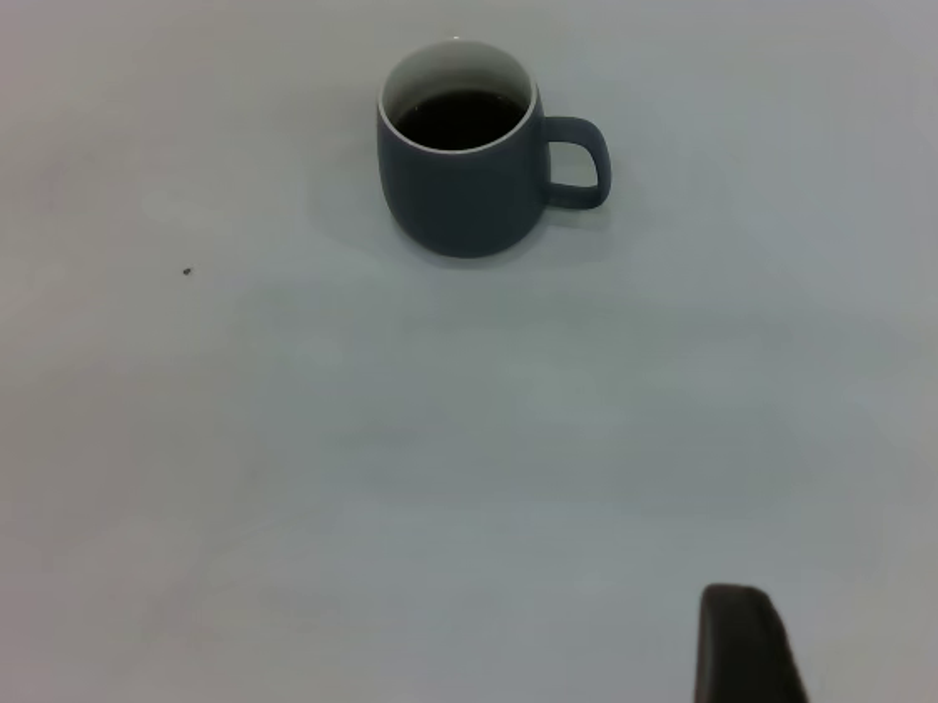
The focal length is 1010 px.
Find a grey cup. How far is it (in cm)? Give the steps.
Pixel: (464, 202)
Opposite edges: (437, 45), (525, 235)
Span in the image = √((525 − 437)² + (235 − 45)²) = 209 px
True span ≈ 11.6 cm
Distance = focal length × true span ÷ span in the image = 1010 × 11.6 ÷ 209 = 56.1 cm
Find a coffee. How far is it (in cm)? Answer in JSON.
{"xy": [458, 119], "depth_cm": 58.7}
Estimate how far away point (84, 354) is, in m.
0.550
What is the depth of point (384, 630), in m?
0.474
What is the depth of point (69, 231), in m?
0.591
